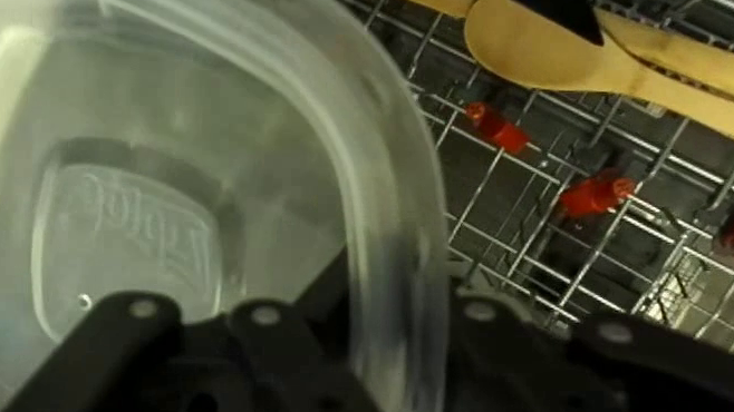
How far off is the spot at pixel (517, 101) from whoever took this picture, in cm? Answer: about 57.4 centimetres
How far off is the spot at pixel (559, 9) from whoever took this picture, in cm? Answer: about 53.8 centimetres
How far off is the spot at pixel (641, 51) from whoever took this picture, in cm? Answer: about 55.0 centimetres
How far off is the spot at pixel (554, 36) from whoever took this picture, in cm? Answer: about 54.7 centimetres
How far off is the spot at pixel (506, 87) from whoever took this picture, in cm? Answer: about 57.2 centimetres
How far off is the spot at pixel (499, 137) from whoever took this picture, in cm? Answer: about 53.3 centimetres
